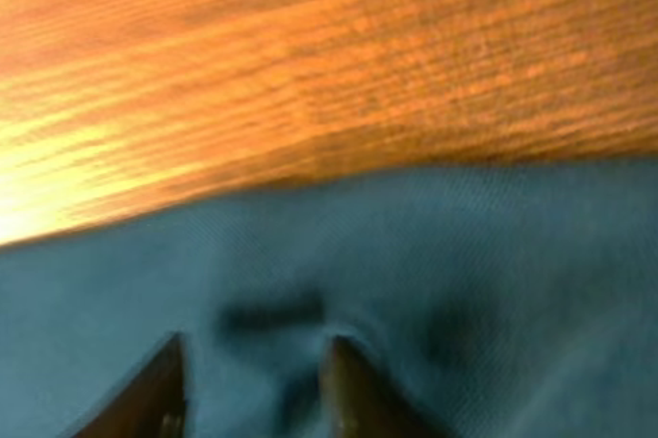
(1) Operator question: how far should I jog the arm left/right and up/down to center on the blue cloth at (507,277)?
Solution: 59 mm to the right and 8 mm up
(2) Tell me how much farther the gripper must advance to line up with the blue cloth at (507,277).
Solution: 17 mm
